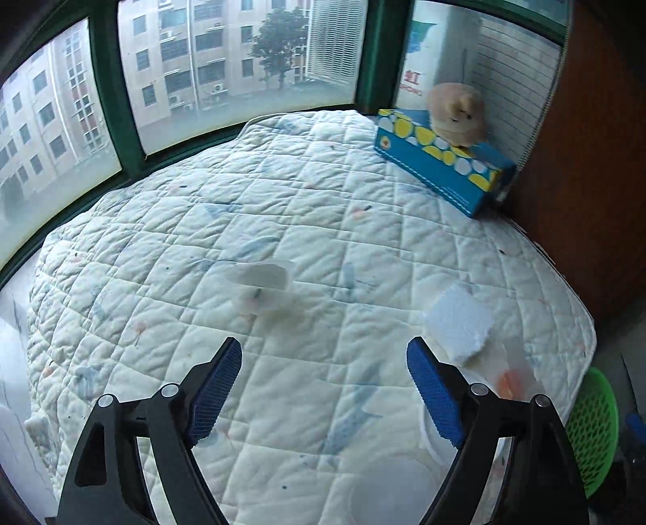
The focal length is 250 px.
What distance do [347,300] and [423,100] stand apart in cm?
83.6

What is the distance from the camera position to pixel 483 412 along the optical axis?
5.7 cm

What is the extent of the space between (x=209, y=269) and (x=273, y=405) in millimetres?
156

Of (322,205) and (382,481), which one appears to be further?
(322,205)

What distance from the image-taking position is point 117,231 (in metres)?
0.278

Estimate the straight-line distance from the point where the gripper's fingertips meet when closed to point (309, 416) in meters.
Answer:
0.090

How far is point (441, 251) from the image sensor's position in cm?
28.4

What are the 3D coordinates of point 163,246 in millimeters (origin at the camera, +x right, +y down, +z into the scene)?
(-200, -36, 267)

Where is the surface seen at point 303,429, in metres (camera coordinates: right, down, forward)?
(-0.014, 0.122, 0.168)

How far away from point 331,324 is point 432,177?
0.286 meters

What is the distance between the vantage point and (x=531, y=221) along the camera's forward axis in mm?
306

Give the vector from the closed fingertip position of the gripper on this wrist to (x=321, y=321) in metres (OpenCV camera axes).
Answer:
(0.000, 0.008, 0.095)

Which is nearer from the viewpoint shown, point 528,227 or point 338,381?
point 338,381

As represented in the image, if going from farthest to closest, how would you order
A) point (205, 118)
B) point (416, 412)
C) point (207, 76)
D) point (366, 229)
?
1. point (205, 118)
2. point (207, 76)
3. point (366, 229)
4. point (416, 412)

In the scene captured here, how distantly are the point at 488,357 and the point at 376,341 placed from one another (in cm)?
12.6

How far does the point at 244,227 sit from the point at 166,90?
0.363 m

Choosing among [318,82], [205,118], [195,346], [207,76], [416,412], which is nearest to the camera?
[416,412]

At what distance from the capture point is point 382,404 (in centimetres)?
18.2

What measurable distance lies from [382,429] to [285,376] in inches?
3.65

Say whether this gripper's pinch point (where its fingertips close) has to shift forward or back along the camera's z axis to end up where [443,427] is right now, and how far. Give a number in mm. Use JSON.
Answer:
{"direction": "back", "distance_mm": 64}

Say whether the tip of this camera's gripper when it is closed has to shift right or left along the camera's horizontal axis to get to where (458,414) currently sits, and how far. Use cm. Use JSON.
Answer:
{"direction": "right", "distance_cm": 4.4}

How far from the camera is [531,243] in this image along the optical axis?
12.26 inches

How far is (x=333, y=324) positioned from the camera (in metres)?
0.224

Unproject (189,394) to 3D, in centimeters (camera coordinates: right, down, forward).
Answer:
(-4.4, 4.0, 6.7)

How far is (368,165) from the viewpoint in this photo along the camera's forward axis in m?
0.387

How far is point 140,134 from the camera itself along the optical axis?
1.112ft

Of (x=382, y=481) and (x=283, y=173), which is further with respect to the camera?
(x=283, y=173)
